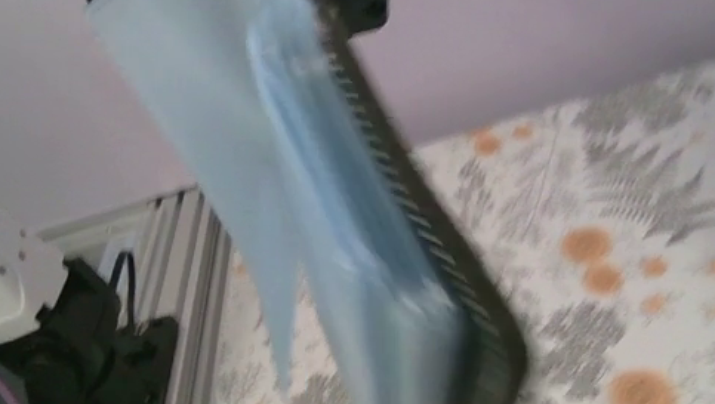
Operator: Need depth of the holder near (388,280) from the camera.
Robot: Approximately 87 mm.
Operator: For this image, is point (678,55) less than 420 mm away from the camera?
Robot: No.
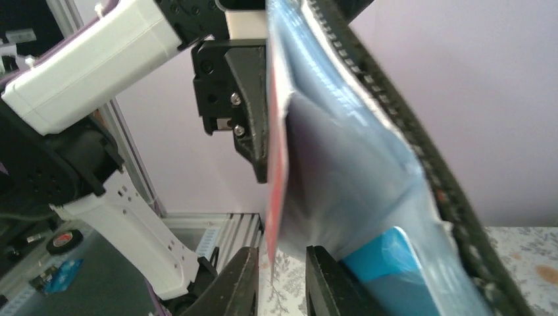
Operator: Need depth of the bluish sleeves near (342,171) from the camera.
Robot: Approximately 67 mm.
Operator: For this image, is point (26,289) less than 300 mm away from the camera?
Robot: No.
